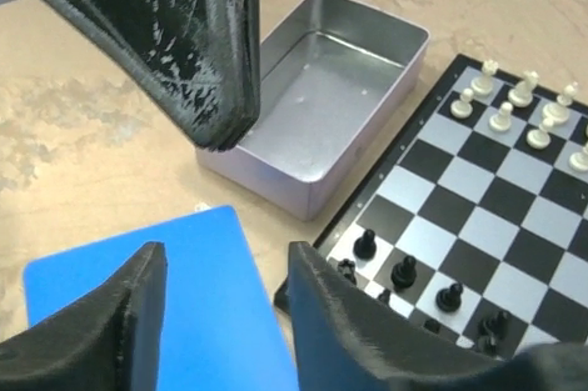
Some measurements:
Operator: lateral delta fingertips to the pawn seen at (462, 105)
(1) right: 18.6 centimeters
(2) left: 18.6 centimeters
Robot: 1
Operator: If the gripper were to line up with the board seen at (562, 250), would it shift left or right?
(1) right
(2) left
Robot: 1
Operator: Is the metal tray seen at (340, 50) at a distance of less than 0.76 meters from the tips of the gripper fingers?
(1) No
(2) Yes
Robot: 2
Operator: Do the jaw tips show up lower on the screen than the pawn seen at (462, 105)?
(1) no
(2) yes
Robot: 2
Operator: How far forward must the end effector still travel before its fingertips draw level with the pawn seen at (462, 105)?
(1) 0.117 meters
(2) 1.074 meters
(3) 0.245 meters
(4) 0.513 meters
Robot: 3
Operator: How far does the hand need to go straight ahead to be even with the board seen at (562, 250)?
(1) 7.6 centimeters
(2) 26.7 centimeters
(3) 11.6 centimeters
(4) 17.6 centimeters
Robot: 3
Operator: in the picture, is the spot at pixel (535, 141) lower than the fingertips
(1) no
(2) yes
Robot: 1
